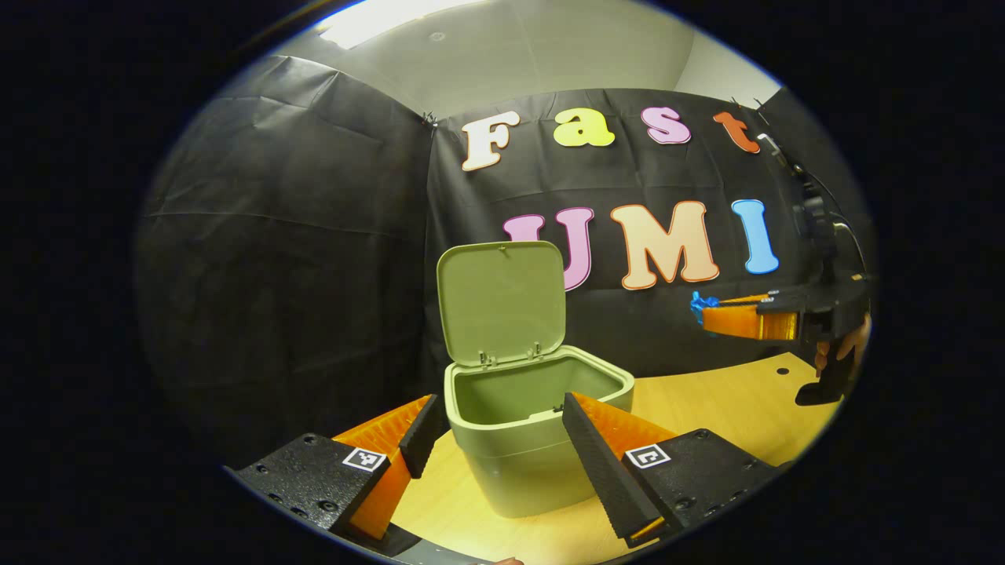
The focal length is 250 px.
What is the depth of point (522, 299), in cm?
36.3
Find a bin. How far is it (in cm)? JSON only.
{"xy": [511, 375], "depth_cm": 37.9}
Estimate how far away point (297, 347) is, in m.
0.419
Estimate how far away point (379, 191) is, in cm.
68.1
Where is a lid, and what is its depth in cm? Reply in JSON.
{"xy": [500, 279], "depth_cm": 35.0}
